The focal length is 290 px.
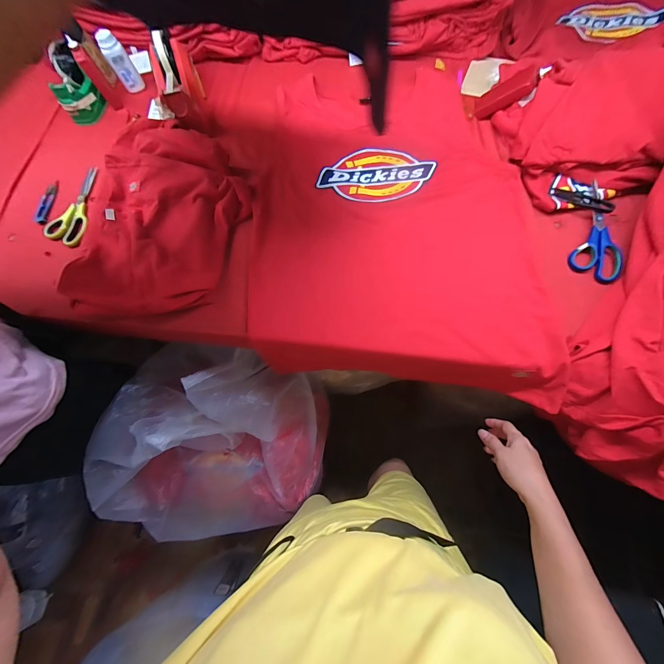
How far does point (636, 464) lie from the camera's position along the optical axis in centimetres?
42.0

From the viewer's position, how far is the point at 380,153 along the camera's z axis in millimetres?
589

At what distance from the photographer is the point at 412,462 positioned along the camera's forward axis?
1.10 meters

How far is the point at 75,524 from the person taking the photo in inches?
41.22

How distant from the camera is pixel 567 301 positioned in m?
0.46

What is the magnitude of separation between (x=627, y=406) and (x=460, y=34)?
79.4 centimetres

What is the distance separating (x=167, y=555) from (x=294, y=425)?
0.89 m

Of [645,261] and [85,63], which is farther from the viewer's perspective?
[85,63]

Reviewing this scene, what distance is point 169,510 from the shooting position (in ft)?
2.25

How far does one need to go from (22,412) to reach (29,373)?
63mm

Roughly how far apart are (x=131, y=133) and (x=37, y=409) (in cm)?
53.4

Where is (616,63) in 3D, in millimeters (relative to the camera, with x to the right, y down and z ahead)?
(478, -451, 487)

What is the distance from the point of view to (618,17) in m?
0.66

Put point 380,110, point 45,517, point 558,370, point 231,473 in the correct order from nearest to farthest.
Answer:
point 380,110 → point 558,370 → point 231,473 → point 45,517

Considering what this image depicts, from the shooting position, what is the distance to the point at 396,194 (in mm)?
556

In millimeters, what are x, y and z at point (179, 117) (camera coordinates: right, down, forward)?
(-303, -427, 576)

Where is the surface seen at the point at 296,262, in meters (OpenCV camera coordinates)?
(-0.064, -0.123, 0.514)

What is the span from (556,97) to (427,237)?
0.31m

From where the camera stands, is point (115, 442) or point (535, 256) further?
point (115, 442)

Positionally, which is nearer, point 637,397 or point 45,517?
point 637,397

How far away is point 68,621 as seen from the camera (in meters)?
1.01

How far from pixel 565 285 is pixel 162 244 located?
681 mm

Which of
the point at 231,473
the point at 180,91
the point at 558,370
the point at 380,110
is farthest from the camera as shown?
the point at 231,473
